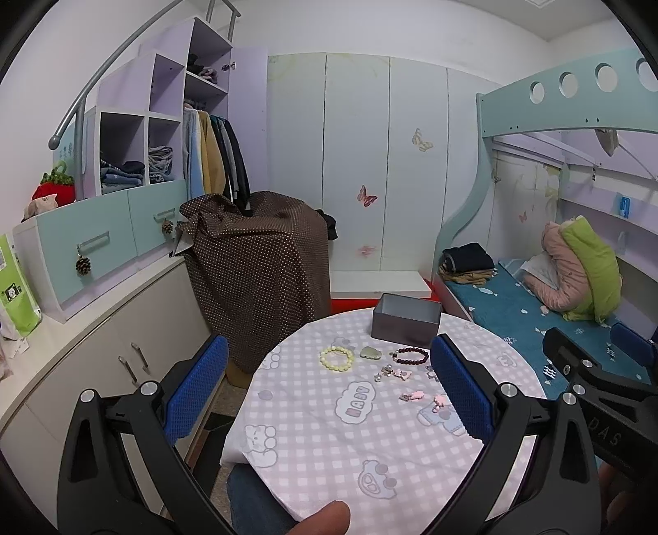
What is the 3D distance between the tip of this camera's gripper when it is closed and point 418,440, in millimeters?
301

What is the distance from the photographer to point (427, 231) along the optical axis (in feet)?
5.141

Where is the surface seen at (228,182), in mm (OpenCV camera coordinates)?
(-524, -430, 1194)

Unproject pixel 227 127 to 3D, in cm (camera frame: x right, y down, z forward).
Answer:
(-56.9, -76.4, 118.0)

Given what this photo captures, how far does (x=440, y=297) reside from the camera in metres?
1.493

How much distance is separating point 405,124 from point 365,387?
1.479m

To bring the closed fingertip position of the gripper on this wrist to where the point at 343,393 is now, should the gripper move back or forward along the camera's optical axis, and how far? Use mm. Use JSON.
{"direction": "forward", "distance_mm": 259}

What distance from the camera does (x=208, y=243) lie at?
87.6 centimetres

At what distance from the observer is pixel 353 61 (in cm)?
118.8

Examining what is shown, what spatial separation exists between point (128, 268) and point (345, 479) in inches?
33.95

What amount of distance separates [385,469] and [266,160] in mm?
1529

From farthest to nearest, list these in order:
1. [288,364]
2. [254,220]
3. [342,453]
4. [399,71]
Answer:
1. [399,71]
2. [254,220]
3. [288,364]
4. [342,453]

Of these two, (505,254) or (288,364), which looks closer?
(288,364)

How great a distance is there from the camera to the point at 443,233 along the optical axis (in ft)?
5.066

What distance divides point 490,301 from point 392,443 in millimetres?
1169

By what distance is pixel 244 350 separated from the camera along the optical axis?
1.037 m

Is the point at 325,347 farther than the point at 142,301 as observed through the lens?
No

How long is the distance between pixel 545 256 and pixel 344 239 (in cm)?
135.1

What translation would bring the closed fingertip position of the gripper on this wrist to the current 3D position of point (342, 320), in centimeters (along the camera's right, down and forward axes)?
(3.2, 10.0, 47.0)

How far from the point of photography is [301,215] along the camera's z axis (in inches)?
41.54

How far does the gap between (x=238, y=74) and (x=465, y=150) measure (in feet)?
4.995

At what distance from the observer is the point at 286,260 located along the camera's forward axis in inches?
33.59

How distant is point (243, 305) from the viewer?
3.139 feet

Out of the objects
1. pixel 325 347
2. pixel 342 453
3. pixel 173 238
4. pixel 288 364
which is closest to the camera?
pixel 342 453

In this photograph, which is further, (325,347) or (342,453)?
(325,347)

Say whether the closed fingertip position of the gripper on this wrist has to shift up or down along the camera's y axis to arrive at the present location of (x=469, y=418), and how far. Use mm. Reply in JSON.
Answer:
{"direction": "down", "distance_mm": 20}

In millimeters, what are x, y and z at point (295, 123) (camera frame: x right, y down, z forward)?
(-204, -857, 1358)
